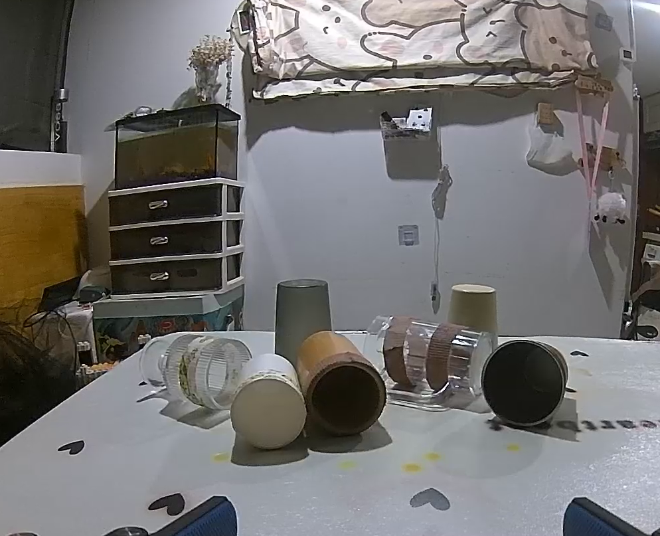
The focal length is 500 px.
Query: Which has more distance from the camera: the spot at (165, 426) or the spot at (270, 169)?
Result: the spot at (270, 169)
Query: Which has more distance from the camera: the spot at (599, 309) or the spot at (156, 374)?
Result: the spot at (599, 309)
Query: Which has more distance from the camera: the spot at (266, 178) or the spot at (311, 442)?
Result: the spot at (266, 178)
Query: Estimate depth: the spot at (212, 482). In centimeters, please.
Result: 34.7 cm
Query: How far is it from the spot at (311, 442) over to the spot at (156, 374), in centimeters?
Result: 23.6 cm
